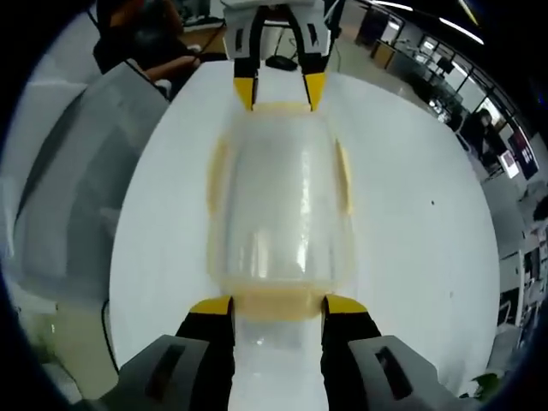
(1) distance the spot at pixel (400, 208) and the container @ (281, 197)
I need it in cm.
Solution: Just about 22.0cm.
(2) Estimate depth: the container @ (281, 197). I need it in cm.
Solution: I'd estimate 22.2cm.
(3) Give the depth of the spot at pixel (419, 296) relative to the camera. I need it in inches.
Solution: It's roughly 8.1in from the lens.
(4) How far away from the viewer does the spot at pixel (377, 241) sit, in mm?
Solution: It's about 238mm away.
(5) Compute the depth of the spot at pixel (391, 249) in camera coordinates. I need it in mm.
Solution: Close to 235mm.
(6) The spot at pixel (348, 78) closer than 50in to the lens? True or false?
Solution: True
